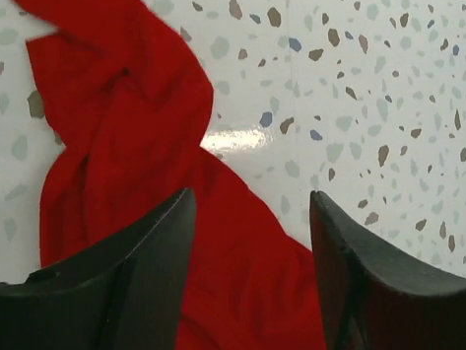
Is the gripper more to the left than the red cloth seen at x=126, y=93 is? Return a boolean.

false

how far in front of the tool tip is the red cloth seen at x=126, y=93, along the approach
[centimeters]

14.0

